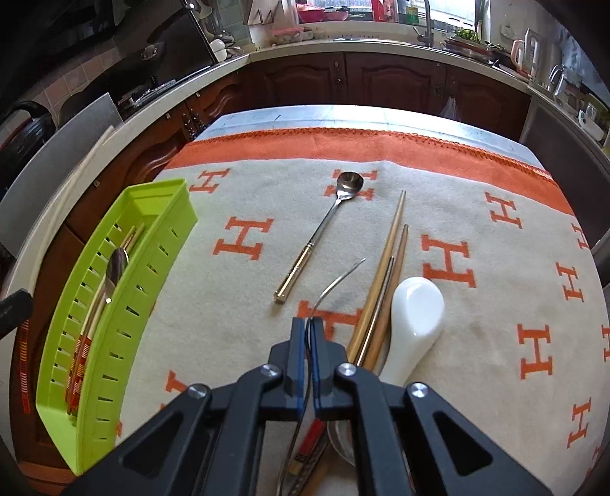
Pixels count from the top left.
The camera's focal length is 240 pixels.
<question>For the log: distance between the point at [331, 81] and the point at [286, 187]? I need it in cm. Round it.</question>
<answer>72 cm</answer>
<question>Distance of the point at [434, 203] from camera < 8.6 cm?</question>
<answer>no</answer>
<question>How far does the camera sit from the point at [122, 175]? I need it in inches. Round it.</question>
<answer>13 in</answer>
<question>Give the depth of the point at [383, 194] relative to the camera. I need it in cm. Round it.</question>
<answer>21 cm</answer>
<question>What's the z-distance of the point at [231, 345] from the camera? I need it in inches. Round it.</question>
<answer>6 in</answer>
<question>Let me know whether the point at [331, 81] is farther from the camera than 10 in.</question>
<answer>yes</answer>
